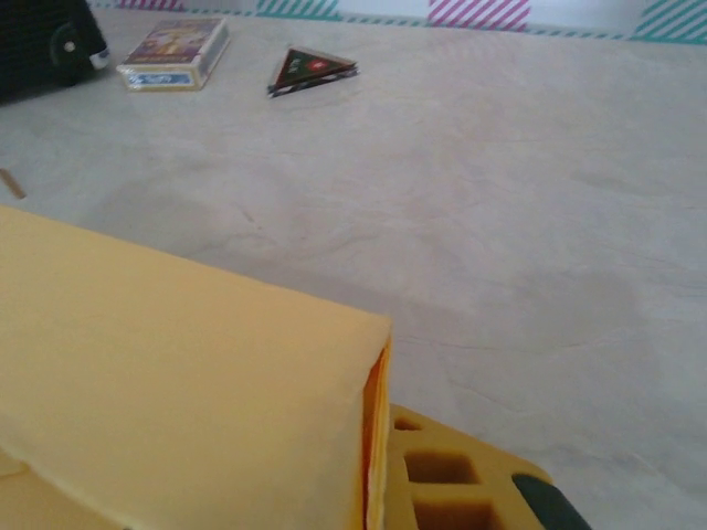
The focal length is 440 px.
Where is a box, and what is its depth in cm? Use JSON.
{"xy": [180, 52], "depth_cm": 32.5}
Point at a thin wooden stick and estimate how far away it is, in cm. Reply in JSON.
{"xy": [20, 192], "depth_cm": 25.6}
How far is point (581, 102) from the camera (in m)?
0.29
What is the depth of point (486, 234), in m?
0.21
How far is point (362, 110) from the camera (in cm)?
29.3
